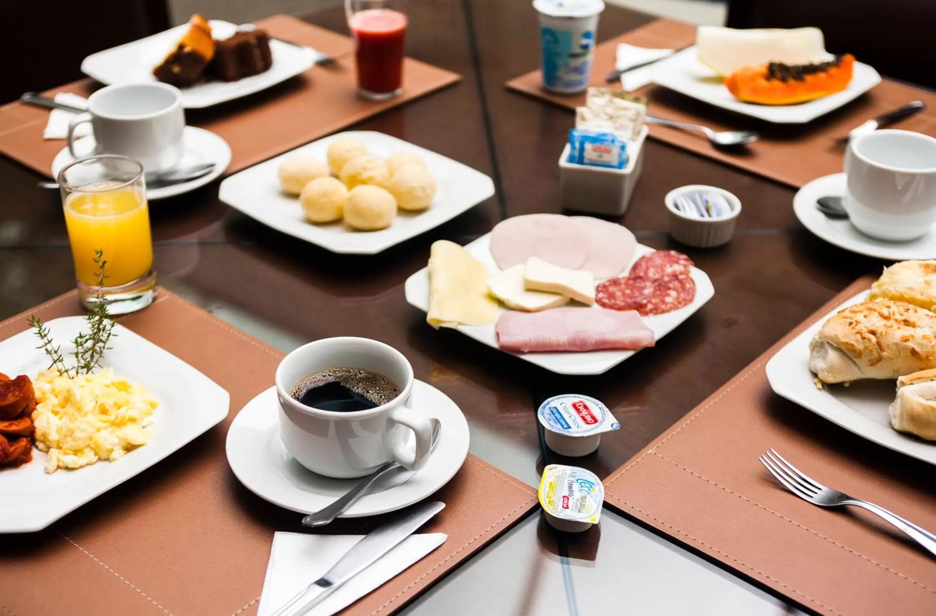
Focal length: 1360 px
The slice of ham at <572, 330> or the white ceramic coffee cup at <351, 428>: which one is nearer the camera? white ceramic coffee cup
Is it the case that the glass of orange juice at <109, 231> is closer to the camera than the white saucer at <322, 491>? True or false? False
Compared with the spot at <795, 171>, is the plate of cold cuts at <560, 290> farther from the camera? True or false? False
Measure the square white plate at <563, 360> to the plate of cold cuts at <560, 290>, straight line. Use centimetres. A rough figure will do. 8
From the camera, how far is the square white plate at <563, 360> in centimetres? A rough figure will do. 95
